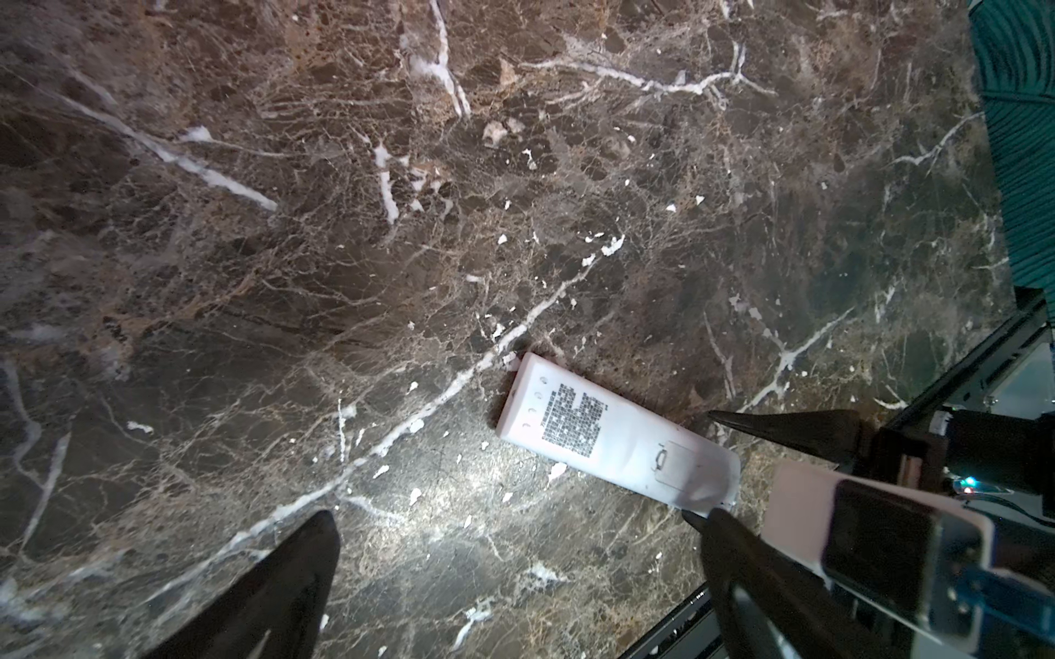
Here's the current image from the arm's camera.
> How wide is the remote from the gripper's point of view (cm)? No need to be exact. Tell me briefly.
The remote measures 5 centimetres across.
